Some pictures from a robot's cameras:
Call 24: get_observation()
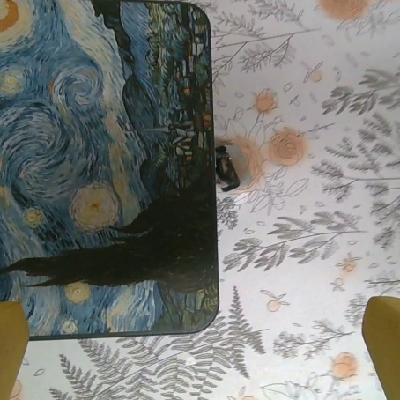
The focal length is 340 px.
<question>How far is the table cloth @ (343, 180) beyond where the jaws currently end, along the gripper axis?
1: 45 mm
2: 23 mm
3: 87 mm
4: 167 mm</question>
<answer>4</answer>
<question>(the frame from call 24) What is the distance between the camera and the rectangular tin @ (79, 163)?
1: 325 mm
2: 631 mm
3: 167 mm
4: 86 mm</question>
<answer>3</answer>
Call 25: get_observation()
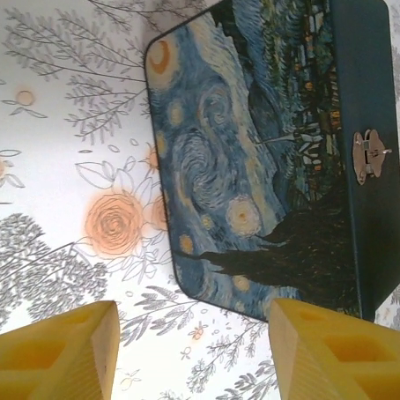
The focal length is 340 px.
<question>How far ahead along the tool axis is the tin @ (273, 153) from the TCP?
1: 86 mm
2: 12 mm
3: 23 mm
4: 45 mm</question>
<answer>1</answer>
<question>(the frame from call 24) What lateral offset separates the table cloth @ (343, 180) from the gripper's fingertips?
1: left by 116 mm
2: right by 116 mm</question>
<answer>2</answer>
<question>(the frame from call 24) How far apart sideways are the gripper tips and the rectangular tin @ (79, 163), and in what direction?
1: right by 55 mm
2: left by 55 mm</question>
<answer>2</answer>
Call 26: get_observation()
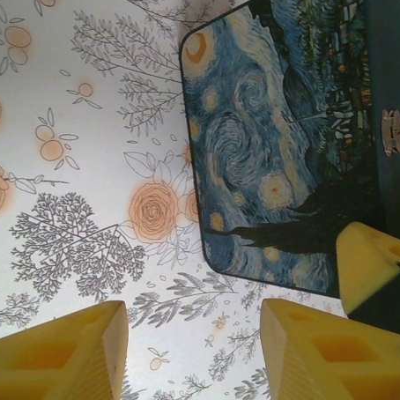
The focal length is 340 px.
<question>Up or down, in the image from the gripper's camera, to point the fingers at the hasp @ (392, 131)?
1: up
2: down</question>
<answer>1</answer>
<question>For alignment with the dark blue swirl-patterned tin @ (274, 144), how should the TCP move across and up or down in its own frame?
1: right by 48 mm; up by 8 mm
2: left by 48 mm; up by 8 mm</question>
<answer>1</answer>
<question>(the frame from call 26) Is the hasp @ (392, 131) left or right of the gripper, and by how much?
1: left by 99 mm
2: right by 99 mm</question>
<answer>2</answer>
